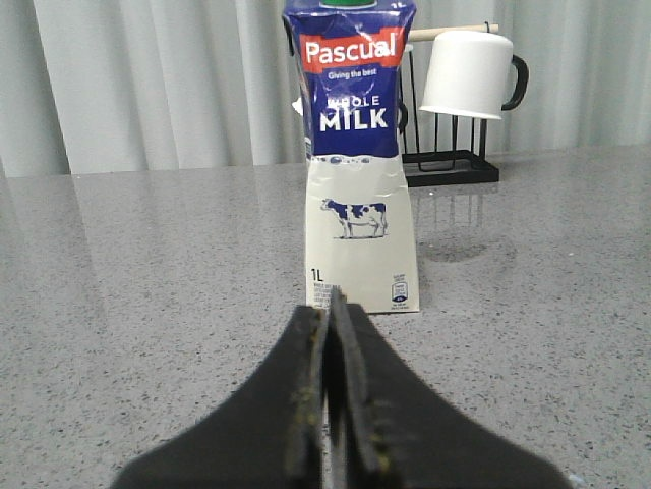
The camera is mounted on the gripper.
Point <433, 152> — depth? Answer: 0.726 meters
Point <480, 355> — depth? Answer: 0.287 meters
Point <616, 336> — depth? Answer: 0.297 meters
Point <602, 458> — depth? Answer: 0.214 meters
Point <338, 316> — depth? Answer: 0.106 meters
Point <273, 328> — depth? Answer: 0.325 meters
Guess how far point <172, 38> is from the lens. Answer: 0.718 meters
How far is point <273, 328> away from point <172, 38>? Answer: 0.547 meters
